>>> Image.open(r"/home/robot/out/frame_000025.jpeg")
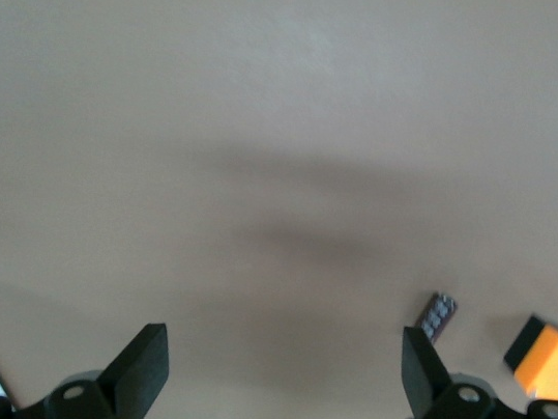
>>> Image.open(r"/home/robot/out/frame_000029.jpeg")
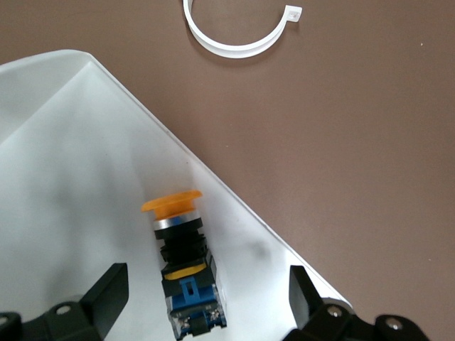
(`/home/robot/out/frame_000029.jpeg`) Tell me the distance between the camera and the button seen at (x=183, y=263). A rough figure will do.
15 cm
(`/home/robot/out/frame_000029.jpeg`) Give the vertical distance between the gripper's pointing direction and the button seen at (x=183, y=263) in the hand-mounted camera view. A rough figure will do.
1 cm up
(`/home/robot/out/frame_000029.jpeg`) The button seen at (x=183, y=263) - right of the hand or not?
no
